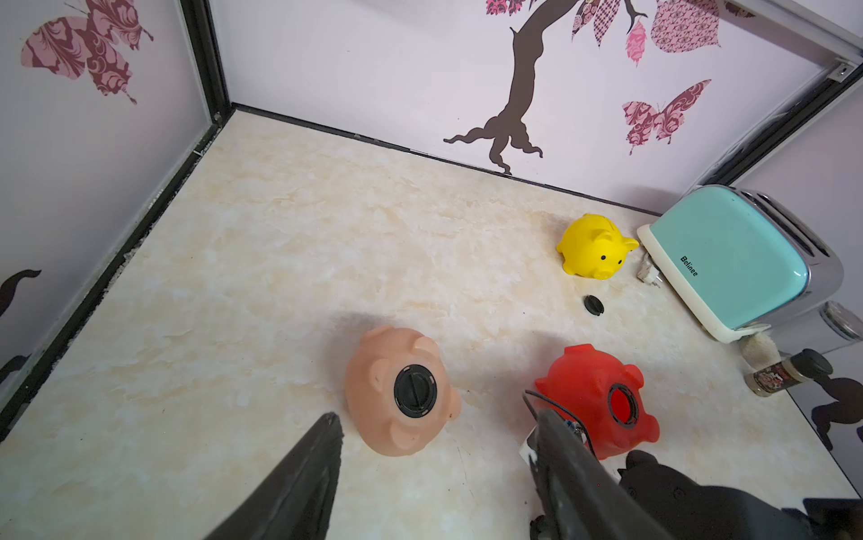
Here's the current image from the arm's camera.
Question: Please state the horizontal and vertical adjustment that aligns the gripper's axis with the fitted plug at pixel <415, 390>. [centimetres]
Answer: left 1.8 / down 14.5

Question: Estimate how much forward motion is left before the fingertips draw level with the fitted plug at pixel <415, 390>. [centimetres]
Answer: 14.1

